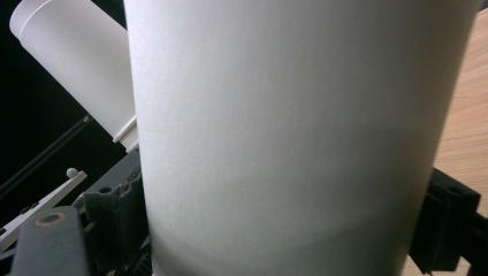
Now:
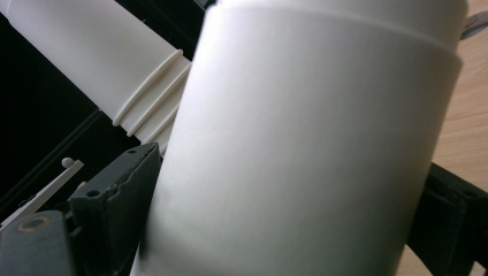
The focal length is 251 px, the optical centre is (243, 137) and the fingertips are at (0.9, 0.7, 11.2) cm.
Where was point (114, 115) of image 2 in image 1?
[115, 132]
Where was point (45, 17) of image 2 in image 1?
[56, 39]
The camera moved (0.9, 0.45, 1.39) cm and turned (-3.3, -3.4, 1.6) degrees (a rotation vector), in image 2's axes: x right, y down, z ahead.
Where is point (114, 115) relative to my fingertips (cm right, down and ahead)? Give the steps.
Same point in image 1: (115, 132)
Lens distortion: small
With the camera's turn undone = (115, 132) rotated by (3.3, 3.4, -1.6) degrees = (133, 121)
Parallax in x = 133 - 114 = 19 px
Pixels from centre = 133 - 243 = -110 px
Depth = (focal length * move right - pixels from centre * move ahead) / parallax = (251 * 0.9 - (-110) * 1.39) / 19 = (225.9 - (-152.9)) / 19 = 378.8 / 19 = 19.9 cm
Right of the camera = (x - centre x) * depth / focal length = (114 - 243) * 19.9 / 251 = -10.2 cm
Down from the camera = (y - centre y) * depth / focal length = (115 - 137) * 19.9 / 251 = -1.7 cm
Offset = (right, down, depth) - fingertips = (-10.2, -1.7, 19.9) - (0.9, 0.7, 11.2) = (-11.1, -2.4, 8.7) cm
Between the fingers? no
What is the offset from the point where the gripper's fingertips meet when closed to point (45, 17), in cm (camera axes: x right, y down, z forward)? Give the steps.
Same point in image 1: (56, 39)
Lens distortion: small
With the camera's turn undone = (56, 39) rotated by (3.3, 3.4, -1.6) degrees = (71, 31)
Parallax in x = 71 - 45 = 26 px
Pixels from centre = 71 - 243 = -172 px
Depth = (focal length * move right - pixels from centre * move ahead) / parallax = (251 * 0.9 - (-172) * 1.39) / 26 = (225.9 - (-239.08)) / 26 = 464.98 / 26 = 17.9 cm
Right of the camera: about -14.3 cm
Down from the camera: about -8.7 cm
Offset = (right, down, depth) - fingertips = (-14.3, -8.7, 17.9) - (0.9, 0.7, 11.2) = (-15.2, -9.4, 6.7) cm
Between the fingers? no
